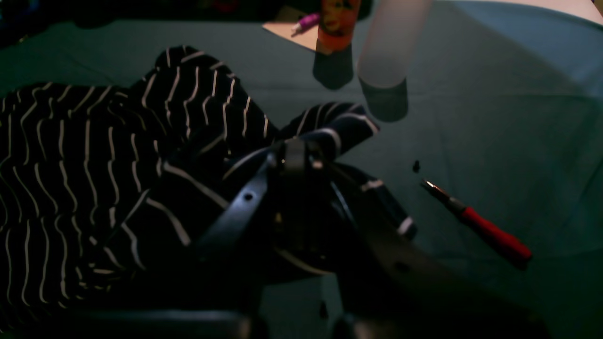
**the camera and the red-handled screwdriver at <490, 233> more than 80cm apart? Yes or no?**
No.

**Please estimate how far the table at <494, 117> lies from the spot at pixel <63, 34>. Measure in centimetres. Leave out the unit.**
72.5

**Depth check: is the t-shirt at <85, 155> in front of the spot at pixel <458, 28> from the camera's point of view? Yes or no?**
Yes.

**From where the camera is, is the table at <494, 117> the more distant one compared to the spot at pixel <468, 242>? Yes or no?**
Yes.

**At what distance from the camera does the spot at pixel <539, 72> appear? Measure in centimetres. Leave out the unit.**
44.4

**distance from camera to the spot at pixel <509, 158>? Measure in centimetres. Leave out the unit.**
37.0

